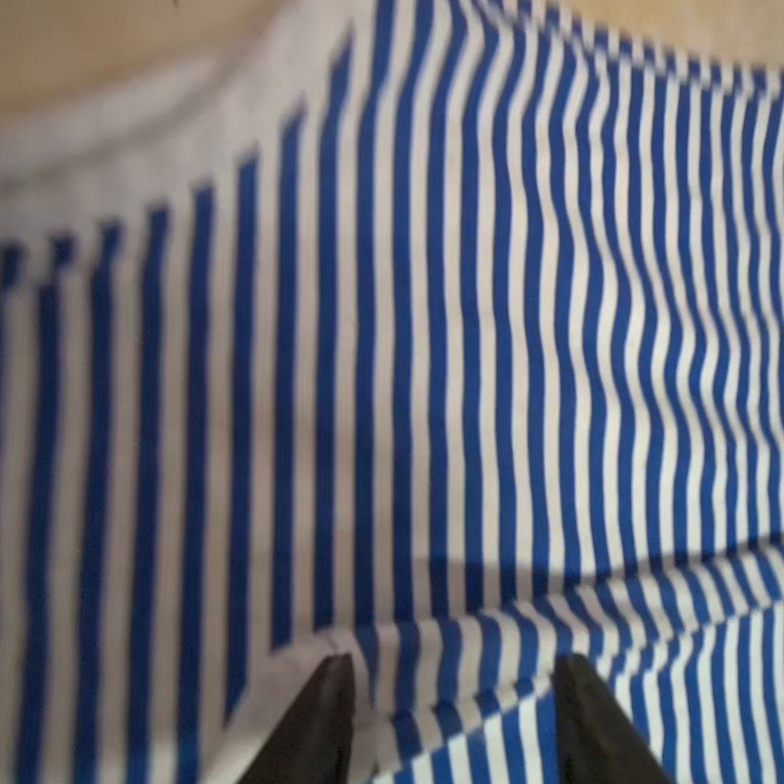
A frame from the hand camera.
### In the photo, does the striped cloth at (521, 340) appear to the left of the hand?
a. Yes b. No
b

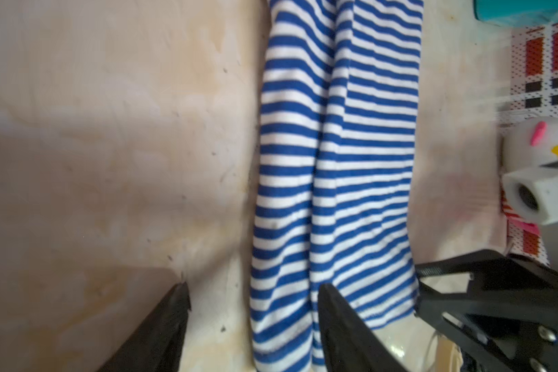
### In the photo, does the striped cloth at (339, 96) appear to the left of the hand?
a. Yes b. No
b

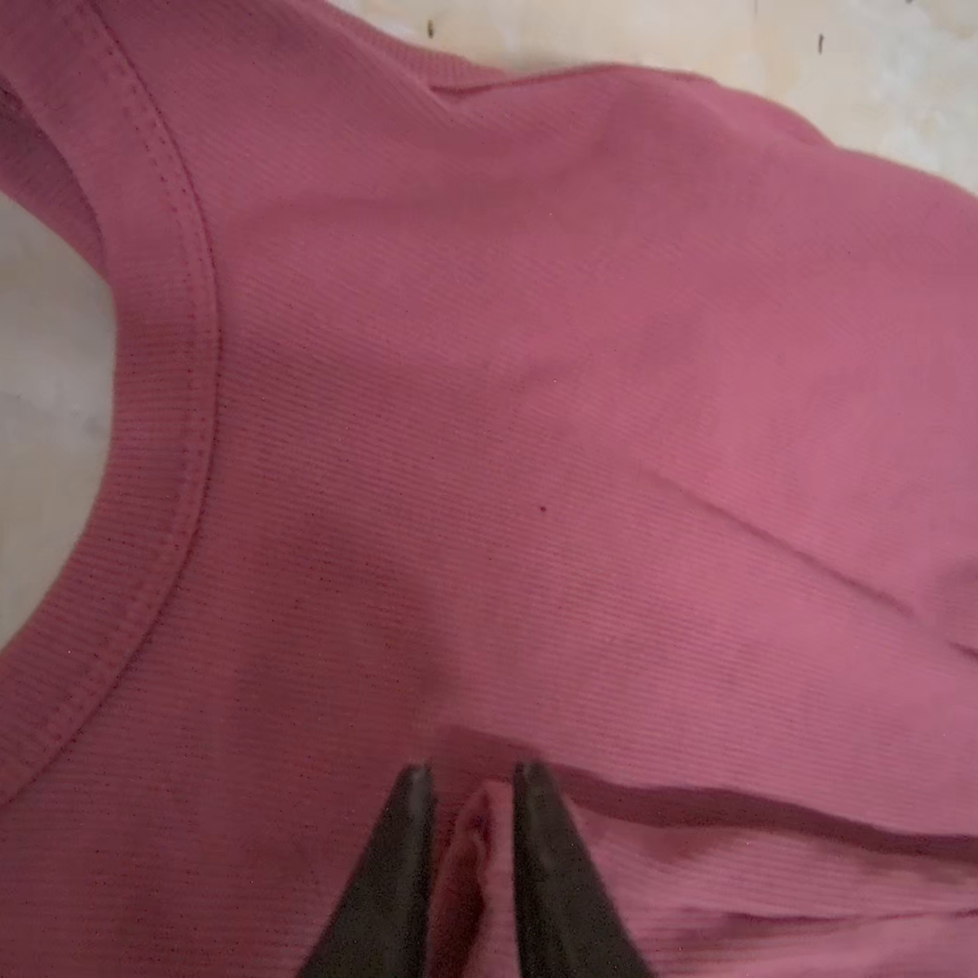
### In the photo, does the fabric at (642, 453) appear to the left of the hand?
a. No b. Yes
a

